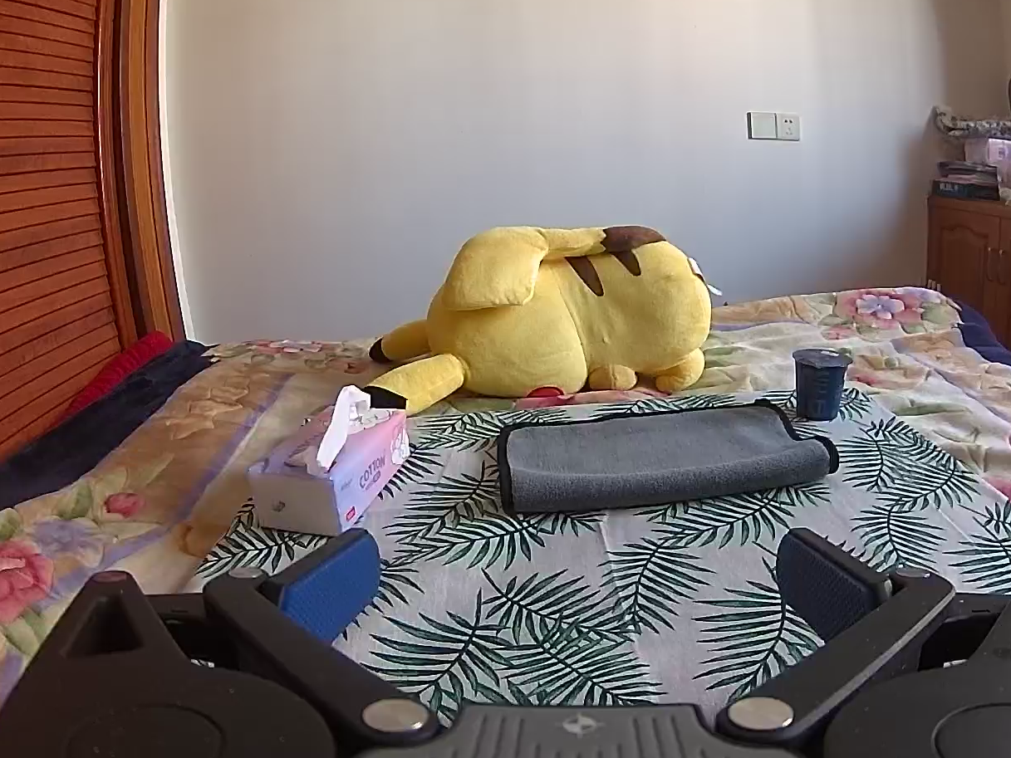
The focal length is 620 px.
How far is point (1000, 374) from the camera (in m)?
0.809
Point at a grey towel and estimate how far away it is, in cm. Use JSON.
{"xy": [620, 462], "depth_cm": 55.8}
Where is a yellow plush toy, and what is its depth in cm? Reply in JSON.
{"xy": [532, 308], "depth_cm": 78.2}
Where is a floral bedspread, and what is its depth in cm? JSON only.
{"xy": [163, 499], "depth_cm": 51.6}
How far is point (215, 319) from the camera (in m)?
1.773
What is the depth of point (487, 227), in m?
1.765
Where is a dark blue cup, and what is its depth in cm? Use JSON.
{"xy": [818, 368], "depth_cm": 63.6}
